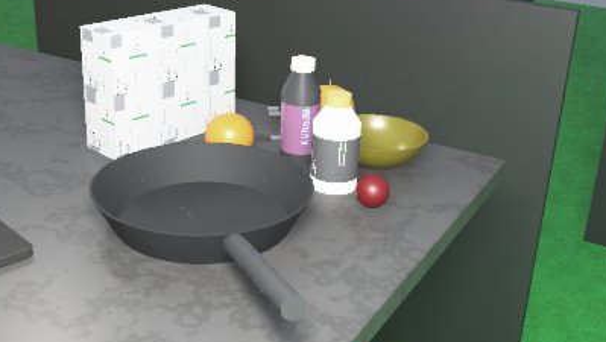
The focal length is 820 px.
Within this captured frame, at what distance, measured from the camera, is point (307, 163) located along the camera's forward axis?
1065 millimetres

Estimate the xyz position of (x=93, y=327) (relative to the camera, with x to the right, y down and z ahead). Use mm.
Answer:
(-182, 136, 721)

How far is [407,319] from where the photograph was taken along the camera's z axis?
1.644 metres

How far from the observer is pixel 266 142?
1132mm

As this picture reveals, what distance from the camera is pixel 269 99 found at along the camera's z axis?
64.00 inches

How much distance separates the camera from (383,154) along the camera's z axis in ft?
3.329

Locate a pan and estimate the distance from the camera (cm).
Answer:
[208, 204], 94.0 cm

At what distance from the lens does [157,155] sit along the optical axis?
98.0cm

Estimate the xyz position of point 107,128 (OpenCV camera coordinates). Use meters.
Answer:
(-0.247, -0.054, 1.043)

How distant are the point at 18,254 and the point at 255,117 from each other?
0.483 m

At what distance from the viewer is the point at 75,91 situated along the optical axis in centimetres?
128.6

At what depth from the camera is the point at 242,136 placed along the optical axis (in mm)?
1042

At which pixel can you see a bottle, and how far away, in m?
(299, 110), 1.033 m
